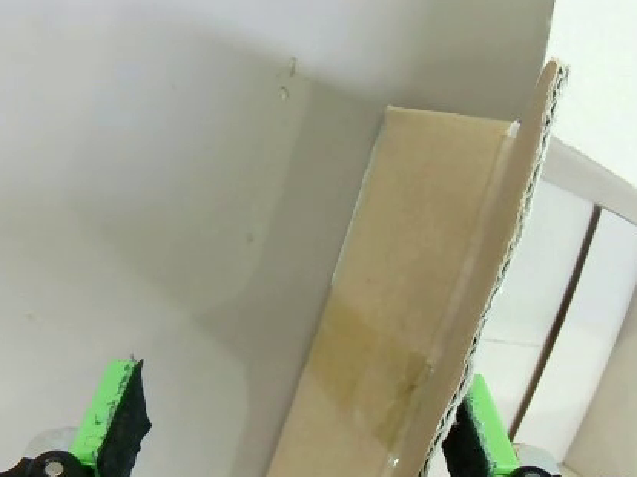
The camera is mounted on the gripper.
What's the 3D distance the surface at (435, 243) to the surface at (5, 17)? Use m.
0.22 metres
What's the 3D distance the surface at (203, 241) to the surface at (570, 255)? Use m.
0.29 metres
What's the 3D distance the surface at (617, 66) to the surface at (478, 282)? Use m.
0.13 metres
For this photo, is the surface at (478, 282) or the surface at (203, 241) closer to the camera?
The surface at (478, 282)
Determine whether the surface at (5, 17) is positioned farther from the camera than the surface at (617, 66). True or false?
False
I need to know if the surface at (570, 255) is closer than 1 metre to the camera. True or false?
True
